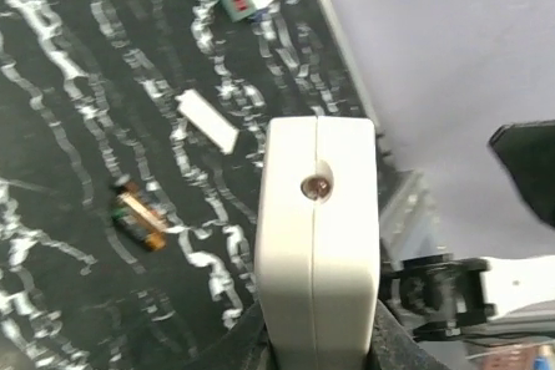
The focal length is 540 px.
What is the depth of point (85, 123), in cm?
37.0
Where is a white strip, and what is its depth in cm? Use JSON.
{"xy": [206, 118], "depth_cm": 46.9}
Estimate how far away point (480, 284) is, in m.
0.54
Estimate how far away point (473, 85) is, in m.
0.72
